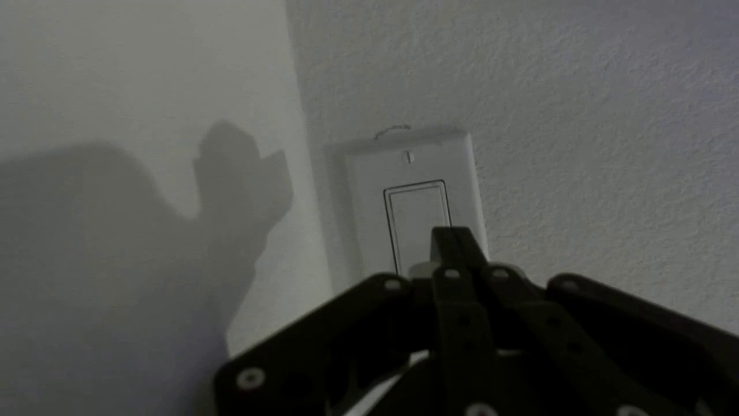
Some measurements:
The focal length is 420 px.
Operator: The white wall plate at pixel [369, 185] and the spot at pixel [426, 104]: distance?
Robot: approx. 54 millimeters
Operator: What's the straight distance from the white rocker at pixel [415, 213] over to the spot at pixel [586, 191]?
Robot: approx. 93 millimeters
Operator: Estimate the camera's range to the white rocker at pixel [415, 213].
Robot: approx. 233 millimeters
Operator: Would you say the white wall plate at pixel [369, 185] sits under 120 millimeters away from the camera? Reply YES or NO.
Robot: NO
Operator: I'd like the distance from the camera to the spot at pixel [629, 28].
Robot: approx. 222 millimeters
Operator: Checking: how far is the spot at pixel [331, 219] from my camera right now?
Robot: approx. 240 millimeters
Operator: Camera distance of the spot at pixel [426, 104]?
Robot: approx. 231 millimeters
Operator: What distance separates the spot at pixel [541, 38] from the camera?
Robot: approx. 224 millimeters
